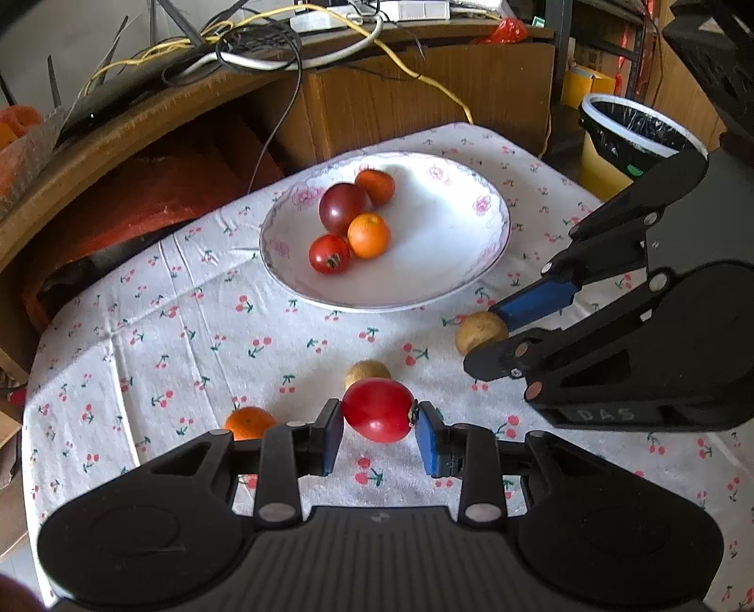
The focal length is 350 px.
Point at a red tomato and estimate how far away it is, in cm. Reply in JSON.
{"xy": [375, 406], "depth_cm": 14.1}
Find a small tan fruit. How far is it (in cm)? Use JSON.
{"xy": [483, 326], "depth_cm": 17.1}
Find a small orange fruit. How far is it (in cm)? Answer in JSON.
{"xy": [367, 230], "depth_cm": 22.9}
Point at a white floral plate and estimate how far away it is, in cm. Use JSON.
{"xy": [448, 220], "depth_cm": 26.8}
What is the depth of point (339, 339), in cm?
22.0
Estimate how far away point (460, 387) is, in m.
0.195
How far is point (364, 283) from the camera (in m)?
0.239
